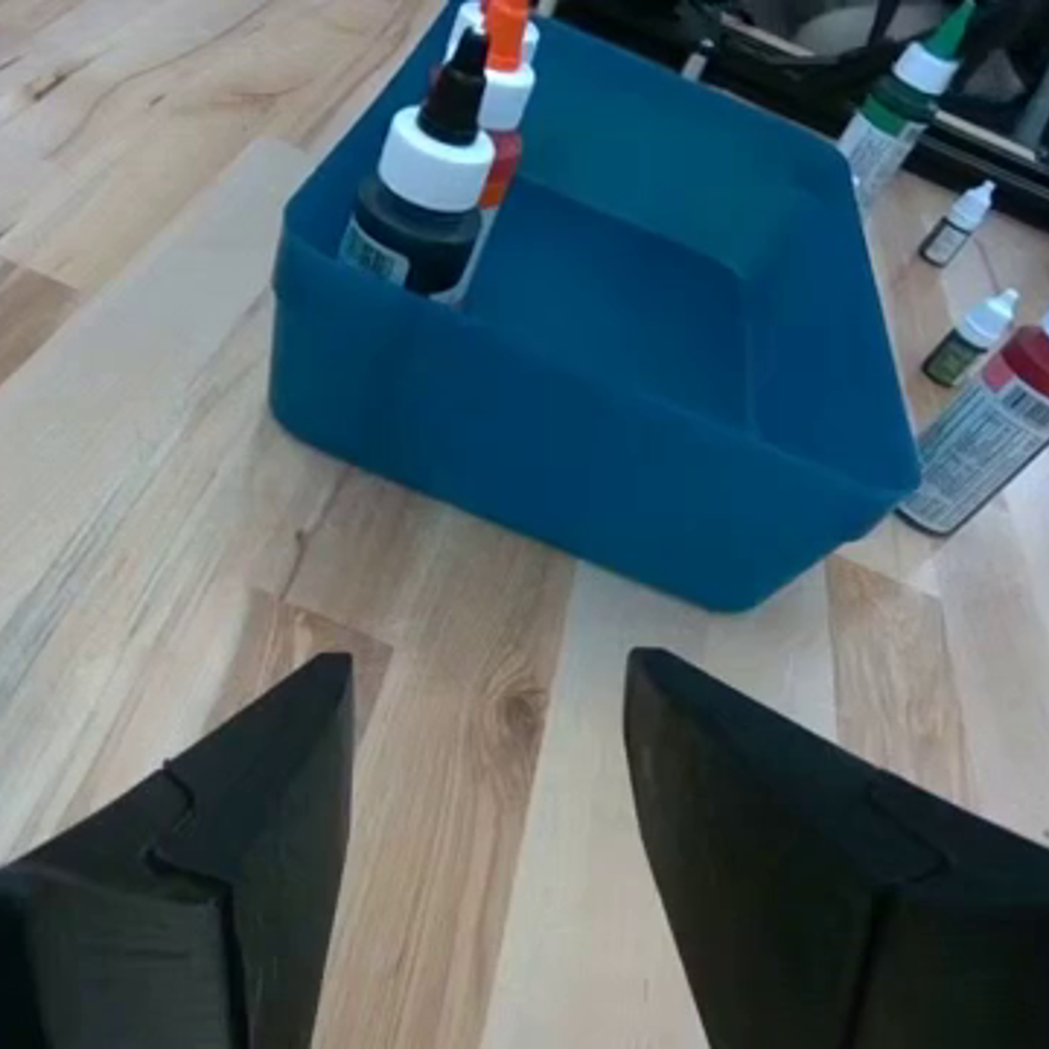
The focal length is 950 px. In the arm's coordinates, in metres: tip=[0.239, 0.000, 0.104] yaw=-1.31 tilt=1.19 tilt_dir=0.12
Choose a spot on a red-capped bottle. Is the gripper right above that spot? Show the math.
Red-capped bottle: at (1041, 380)
Spot straight below the gripper: (279, 1034)
Offset right in the picture ≈ 0.218 m
Offset up in the picture ≈ 0.197 m
Picture right, in the arm's axes = (cos(yaw), sin(yaw)) = (cos(-1.31), sin(-1.31)) = (0.258, -0.966)
Picture up, in the arm's axes = (-sin(yaw), cos(yaw)) = (0.966, 0.258)
Move = offset right × picture right + offset up × picture up = 0.218 × (0.258, -0.966) + 0.197 × (0.966, 0.258) = (0.247, -0.160) m
Target = tip + move = (0.239, 0.000) + (0.247, -0.160) = (0.486, -0.160) m
Length of the move = √(0.247² + (-0.160)²) = 0.294 m
Lined up (within 0.02 m)? 0.294 ≥ 0.02, so no
